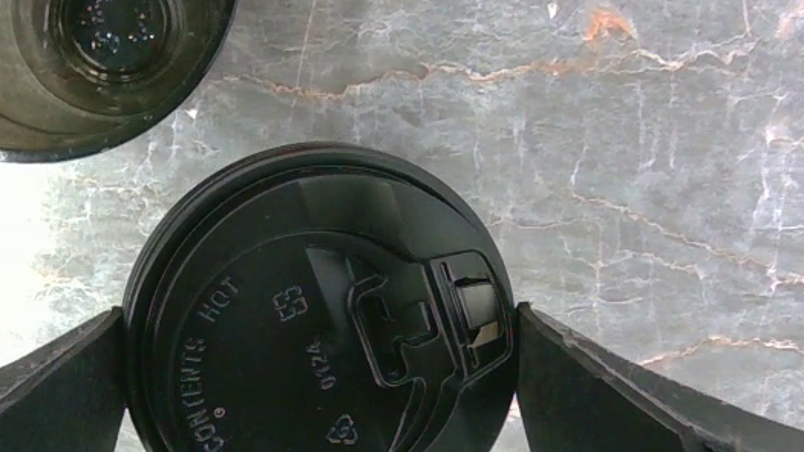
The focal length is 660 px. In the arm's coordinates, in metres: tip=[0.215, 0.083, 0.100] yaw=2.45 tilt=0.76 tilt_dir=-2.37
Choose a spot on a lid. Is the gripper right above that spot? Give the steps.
Lid: at (319, 383)
Where the gripper would land: (320, 323)
Gap right in the picture ≈ -0.002 m
Gap up in the picture ≈ -0.009 m
Picture right, in the arm's axes = (cos(yaw), sin(yaw)) = (cos(2.45), sin(2.45)) = (-0.770, 0.638)
Picture up, in the arm's axes = (-sin(yaw), cos(yaw)) = (-0.638, -0.770)
Move = gap right × picture right + gap up × picture up = -0.002 × (-0.770, 0.638) + (-0.009) × (-0.638, -0.770) = (0.007, 0.006) m
Goal = tip + move = (0.215, 0.083) + (0.007, 0.006) = (0.222, 0.089) m
Distance to move = √(0.007² + 0.006²) = 0.009 m
Lined up (within 0.02 m)? 0.009 < 0.02, so yes
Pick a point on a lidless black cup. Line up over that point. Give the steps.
Lidless black cup: at (17, 2)
Where the gripper would land: (320, 323)
Gap right in the picture ≈ -0.091 m
Gap up in the picture ≈ 0.088 m
Picture right, in the arm's axes = (cos(yaw), sin(yaw)) = (cos(2.45), sin(2.45)) = (-0.770, 0.638)
Picture up, in the arm's axes = (-sin(yaw), cos(yaw)) = (-0.638, -0.770)
Move = gap right × picture right + gap up × picture up = -0.091 × (-0.770, 0.638) + 0.088 × (-0.638, -0.770) = (0.014, -0.126) m
Goal = tip + move = (0.215, 0.083) + (0.014, -0.126) = (0.229, -0.043) m
Distance to move = √(0.014² + (-0.126)²) = 0.127 m
Already lined up (within 0.02 m)? 0.127 ≥ 0.02, so no
